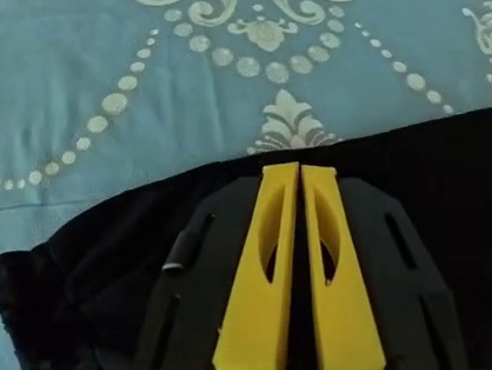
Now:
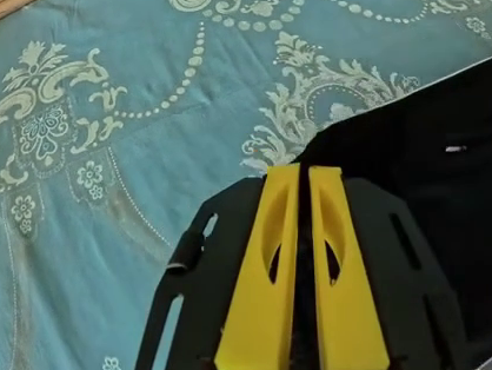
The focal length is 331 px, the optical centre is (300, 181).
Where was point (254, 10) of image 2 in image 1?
[251, 32]
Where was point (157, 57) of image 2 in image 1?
[59, 74]
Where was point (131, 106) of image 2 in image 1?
out of view
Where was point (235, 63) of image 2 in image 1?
[180, 129]
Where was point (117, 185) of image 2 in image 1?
out of view
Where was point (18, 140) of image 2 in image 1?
out of view
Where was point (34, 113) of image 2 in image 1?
out of view
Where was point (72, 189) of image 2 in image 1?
out of view
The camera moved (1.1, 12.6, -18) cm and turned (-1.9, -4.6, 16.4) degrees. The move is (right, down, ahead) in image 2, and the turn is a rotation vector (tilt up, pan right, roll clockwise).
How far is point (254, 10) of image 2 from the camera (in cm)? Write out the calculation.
In image 1: (251, 32)
Lens distortion: too large to triangulate
Estimated depth ≈ 41.8 cm
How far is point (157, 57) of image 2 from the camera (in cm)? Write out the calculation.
In image 1: (59, 74)
Lens distortion: too large to triangulate
Estimated depth ≈ 38.6 cm
